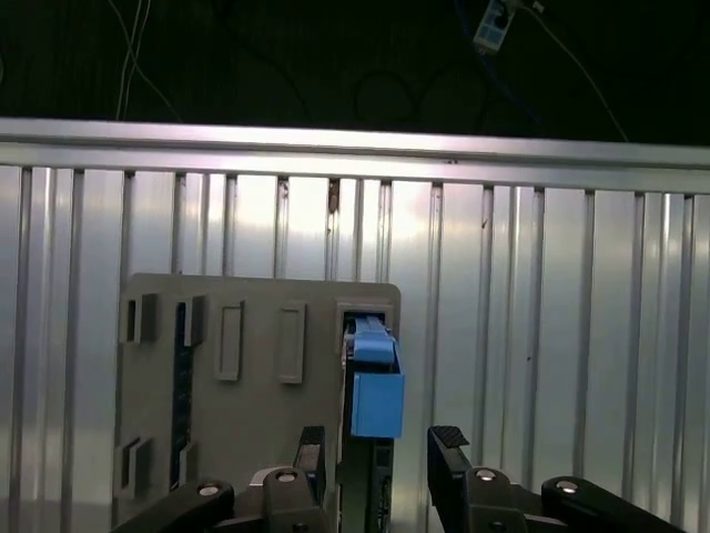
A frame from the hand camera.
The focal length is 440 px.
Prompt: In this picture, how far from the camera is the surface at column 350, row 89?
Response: About 45.7 inches

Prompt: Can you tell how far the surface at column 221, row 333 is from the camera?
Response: About 12.7 inches

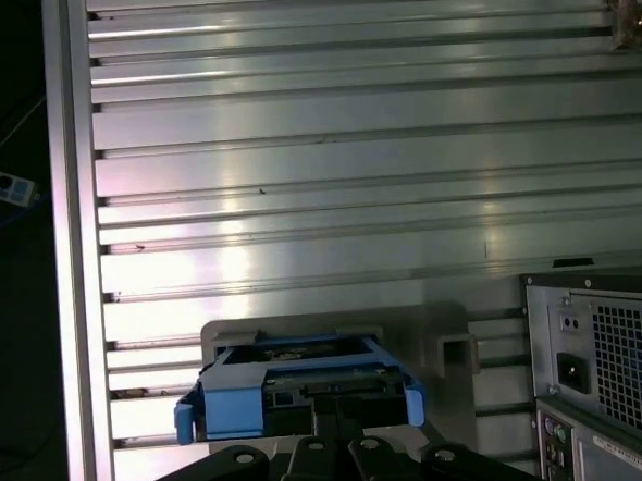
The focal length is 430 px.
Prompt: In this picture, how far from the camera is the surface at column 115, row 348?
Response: About 13.8 inches

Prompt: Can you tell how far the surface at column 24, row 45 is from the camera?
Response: About 46.6 inches

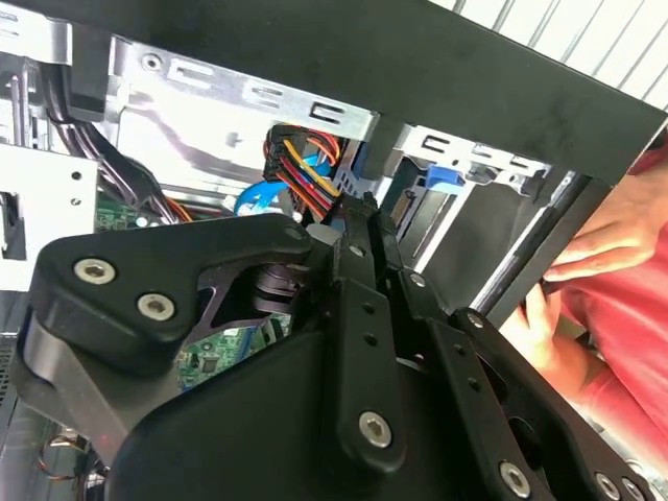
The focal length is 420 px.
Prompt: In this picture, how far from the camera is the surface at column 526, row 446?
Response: About 3.7 inches

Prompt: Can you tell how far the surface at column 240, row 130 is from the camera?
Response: About 12.2 inches

